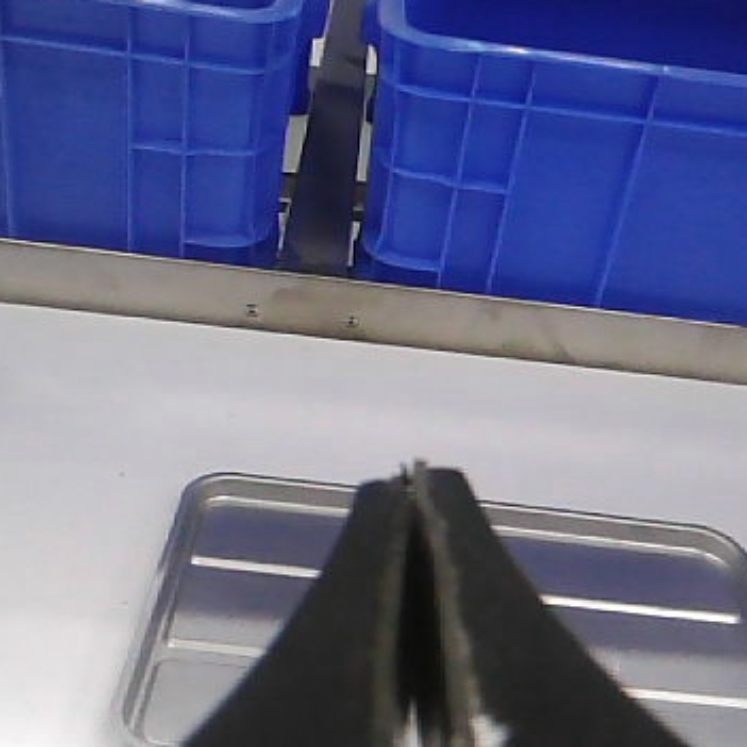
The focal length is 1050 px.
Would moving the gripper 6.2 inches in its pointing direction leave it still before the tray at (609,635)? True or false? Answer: true
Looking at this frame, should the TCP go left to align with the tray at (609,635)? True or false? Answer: false
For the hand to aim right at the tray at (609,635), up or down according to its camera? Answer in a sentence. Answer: In the camera picture, the jaws need to travel toward the tray at (609,635) by going down.
